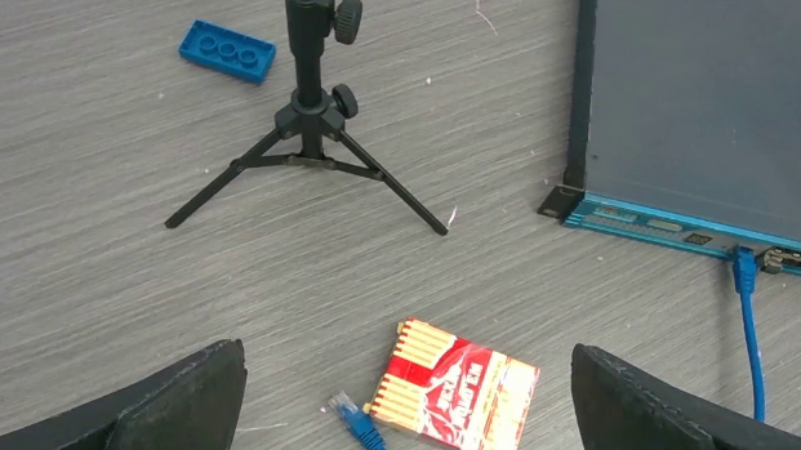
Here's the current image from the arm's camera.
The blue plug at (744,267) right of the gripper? Yep
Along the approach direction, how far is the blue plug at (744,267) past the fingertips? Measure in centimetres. 18
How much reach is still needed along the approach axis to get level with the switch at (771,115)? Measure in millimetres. 288
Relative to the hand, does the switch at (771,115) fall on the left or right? right
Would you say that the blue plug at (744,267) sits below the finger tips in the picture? Nope
